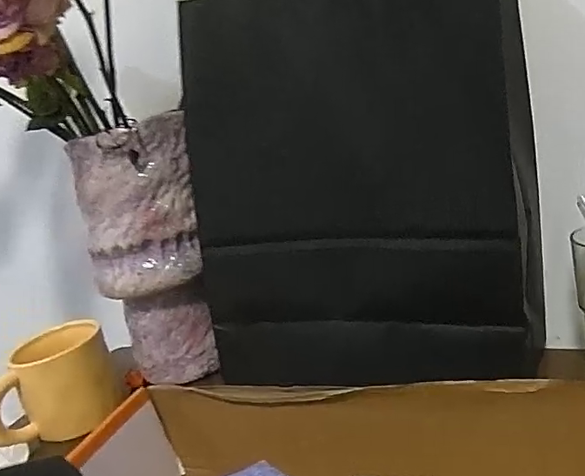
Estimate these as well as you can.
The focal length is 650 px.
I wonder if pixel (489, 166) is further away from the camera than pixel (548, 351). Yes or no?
no
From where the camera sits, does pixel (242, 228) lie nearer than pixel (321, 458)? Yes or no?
no
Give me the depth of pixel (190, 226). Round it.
~56 centimeters
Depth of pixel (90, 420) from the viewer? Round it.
~53 centimeters
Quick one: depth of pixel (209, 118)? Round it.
~49 centimeters
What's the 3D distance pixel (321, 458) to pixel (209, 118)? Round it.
~26 centimeters
